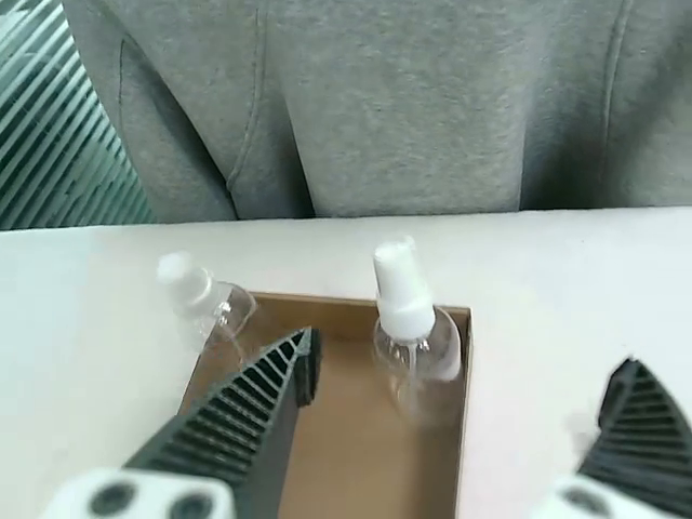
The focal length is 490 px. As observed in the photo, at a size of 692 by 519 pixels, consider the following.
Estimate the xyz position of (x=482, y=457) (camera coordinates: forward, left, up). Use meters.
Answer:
(0.294, -0.077, -0.119)

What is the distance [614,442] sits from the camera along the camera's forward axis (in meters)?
0.086

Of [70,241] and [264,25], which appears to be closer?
[264,25]

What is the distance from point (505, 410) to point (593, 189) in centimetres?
20.9

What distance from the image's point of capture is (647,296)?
324 millimetres

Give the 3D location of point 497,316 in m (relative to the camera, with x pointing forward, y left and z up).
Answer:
(0.340, -0.099, -0.039)

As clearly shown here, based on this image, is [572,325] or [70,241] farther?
[70,241]

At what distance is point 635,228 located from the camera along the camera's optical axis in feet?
1.174

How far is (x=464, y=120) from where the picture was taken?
0.350m

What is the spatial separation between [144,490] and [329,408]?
262mm

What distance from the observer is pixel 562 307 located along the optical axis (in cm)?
33.3

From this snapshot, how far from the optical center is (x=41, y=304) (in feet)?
1.451

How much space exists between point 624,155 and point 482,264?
139 mm

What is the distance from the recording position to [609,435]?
8.8cm

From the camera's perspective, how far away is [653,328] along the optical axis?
12.28 inches

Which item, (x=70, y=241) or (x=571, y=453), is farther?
(x=70, y=241)

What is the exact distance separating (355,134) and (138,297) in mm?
229

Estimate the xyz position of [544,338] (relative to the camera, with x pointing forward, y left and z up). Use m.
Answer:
(0.324, -0.125, -0.052)

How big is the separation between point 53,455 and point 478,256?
0.350 m

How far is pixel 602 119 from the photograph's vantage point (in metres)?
0.368

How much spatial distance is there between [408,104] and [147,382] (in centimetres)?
28.1
